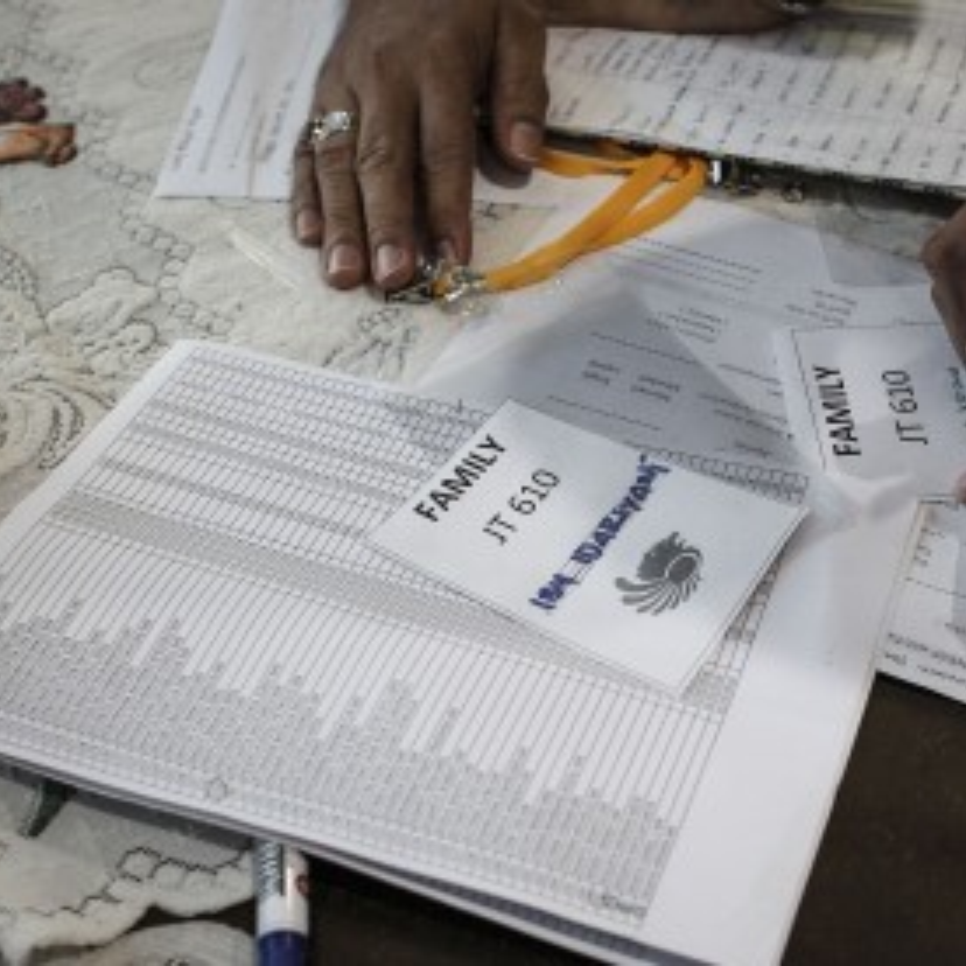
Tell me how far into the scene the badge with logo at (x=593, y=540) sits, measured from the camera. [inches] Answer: Close to 23.9 inches.
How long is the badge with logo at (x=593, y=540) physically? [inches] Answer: It's 4.4 inches long.
